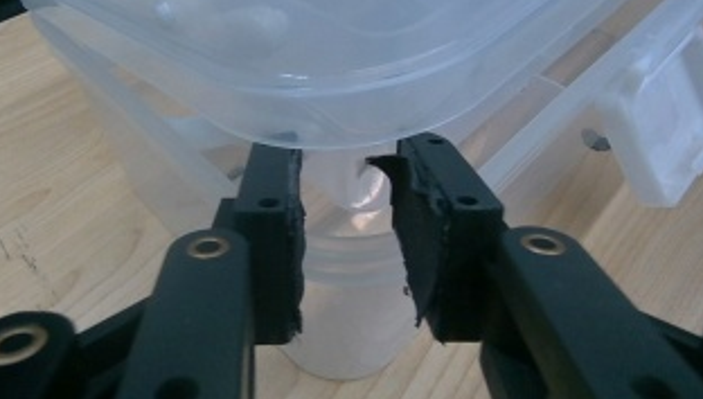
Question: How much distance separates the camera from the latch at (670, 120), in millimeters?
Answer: Approximately 204 millimeters

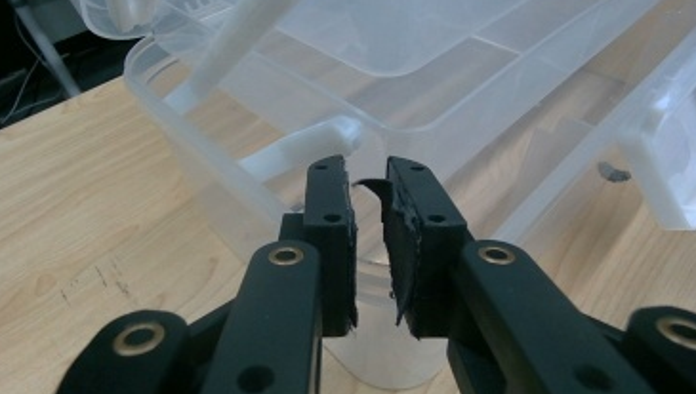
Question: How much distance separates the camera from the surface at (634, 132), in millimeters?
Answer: Approximately 160 millimeters

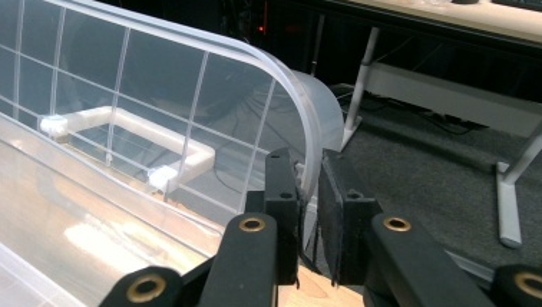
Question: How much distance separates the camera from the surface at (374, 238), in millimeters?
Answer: Approximately 69 millimeters

